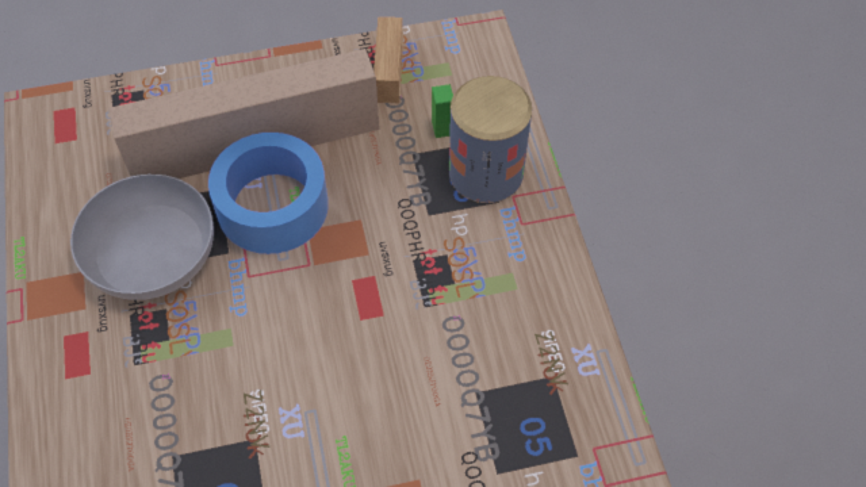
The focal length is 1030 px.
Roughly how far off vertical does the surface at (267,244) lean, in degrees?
0°.
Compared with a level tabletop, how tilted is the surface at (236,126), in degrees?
90°.
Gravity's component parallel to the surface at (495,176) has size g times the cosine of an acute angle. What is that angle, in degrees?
0°.
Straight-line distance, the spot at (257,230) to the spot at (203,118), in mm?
119 millimeters.
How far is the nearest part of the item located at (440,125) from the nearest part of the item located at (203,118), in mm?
54 millimeters.
